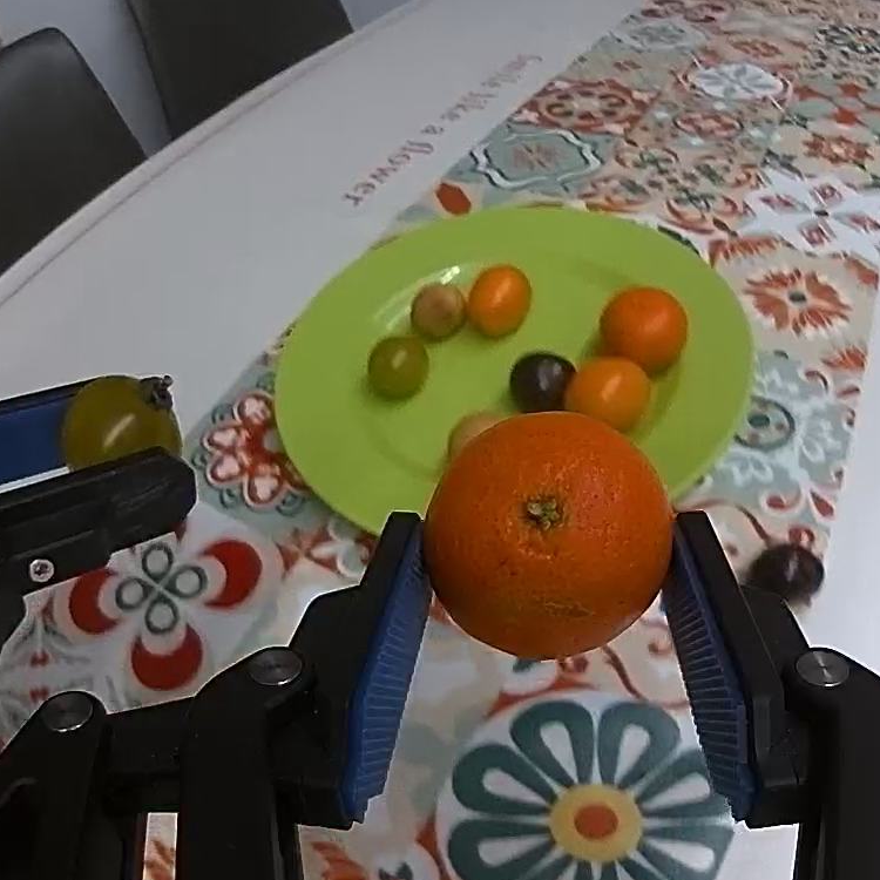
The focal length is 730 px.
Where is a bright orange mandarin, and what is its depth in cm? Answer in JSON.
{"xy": [546, 520], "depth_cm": 10.4}
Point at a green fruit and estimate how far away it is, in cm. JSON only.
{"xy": [115, 414], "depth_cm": 12.5}
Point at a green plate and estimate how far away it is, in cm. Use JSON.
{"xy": [370, 457], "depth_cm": 29.2}
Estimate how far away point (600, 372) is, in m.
0.291
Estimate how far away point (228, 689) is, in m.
0.070
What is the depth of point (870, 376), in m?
0.320
